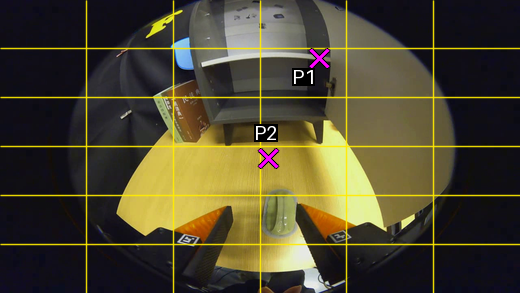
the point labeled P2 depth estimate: 406 mm.
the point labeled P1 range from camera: 229 mm.
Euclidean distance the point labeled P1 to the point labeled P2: 359 mm.
